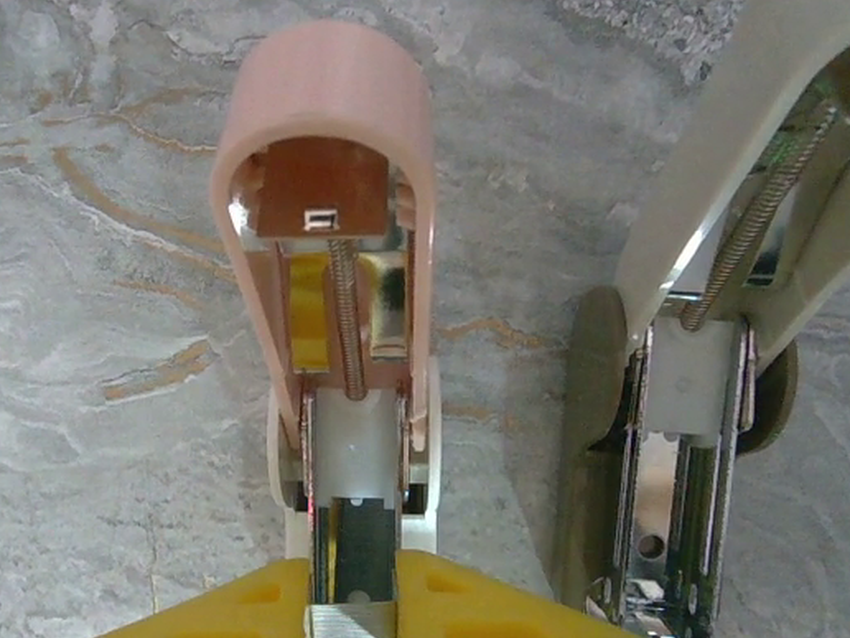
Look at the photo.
Q1. Distance, please: fingertips to the pink-and-white stapler at pixel (328, 164). Report lengths in centimeters. Roughly is fine. Reply in plain English.
A1. Distance from the fingertips to the pink-and-white stapler at pixel (328, 164): 6 centimetres.

